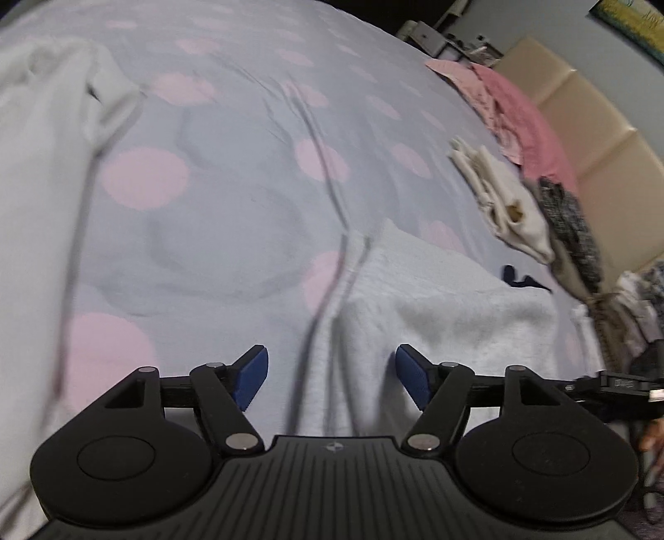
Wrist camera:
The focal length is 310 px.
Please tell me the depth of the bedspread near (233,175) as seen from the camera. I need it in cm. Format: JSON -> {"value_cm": 23.5}
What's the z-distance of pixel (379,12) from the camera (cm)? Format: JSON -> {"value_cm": 146.7}
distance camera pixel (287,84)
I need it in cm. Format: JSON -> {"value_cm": 35.6}
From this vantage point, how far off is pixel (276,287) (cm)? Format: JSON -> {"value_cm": 20.6}
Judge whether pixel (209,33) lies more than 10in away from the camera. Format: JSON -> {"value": true}
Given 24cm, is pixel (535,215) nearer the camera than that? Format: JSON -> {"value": false}
